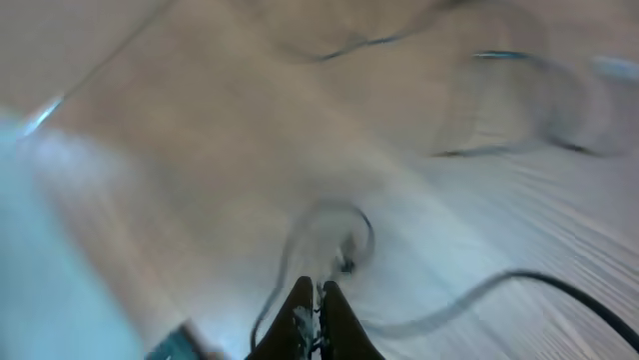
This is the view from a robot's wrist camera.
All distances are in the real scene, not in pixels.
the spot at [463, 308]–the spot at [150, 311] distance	41.3 centimeters
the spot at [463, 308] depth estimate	39.8 centimeters
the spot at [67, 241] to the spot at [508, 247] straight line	61.4 centimeters
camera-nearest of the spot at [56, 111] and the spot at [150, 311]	The spot at [150, 311]
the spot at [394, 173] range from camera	43.6 centimeters
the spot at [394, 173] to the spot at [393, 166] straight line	1.0 centimeters
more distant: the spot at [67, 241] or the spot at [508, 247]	The spot at [67, 241]
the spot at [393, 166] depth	43.8 centimeters
